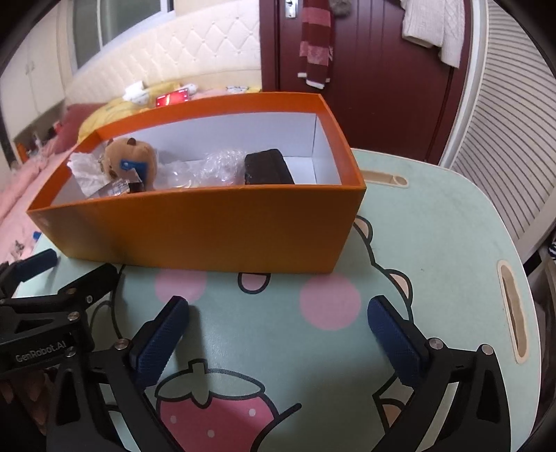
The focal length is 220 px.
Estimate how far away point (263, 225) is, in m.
0.087
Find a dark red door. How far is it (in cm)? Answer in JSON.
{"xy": [365, 70], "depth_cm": 55.5}
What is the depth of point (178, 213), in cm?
8.0
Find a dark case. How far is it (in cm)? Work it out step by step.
Location: (267, 167)
Edge pixels: (244, 168), (287, 166)
Apparent span = √((287 - 244)² + (168 - 166)²) = 43 px
Actual span ≈ 2.5 cm
Distance from the camera = focal length × actual span / apparent span = 220 × 2.5 / 43 = 12.8 cm
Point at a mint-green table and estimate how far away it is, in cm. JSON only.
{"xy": [434, 243], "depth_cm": 13.5}
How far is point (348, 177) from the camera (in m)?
0.084
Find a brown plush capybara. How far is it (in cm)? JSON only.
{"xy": [133, 158], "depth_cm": 12.6}
